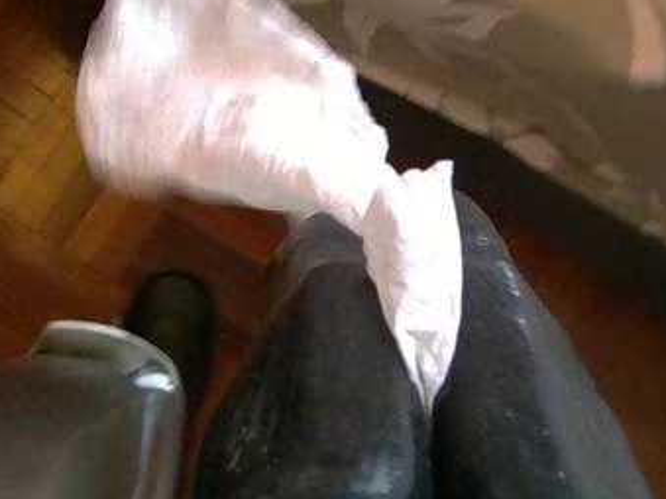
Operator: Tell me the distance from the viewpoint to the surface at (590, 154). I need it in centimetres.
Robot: 37.2 centimetres
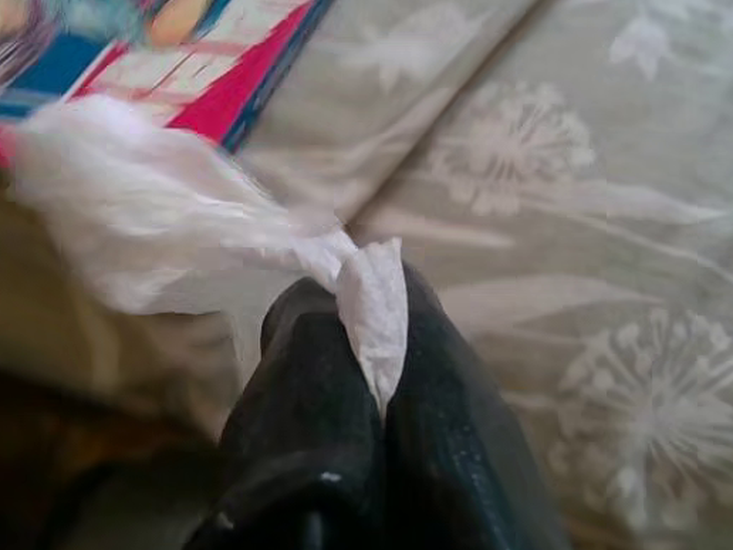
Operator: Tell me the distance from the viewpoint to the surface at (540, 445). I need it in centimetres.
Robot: 20.4 centimetres
